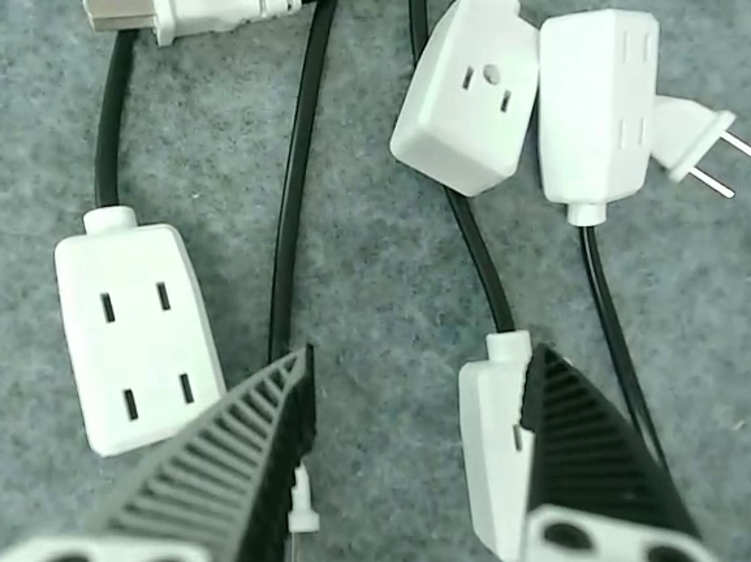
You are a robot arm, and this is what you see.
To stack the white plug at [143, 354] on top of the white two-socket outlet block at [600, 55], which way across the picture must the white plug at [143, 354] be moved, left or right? Right
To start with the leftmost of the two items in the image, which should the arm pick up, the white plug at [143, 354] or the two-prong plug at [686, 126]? The white plug
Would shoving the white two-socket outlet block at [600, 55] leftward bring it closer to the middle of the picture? Yes
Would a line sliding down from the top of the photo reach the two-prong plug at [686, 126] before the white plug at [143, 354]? Yes
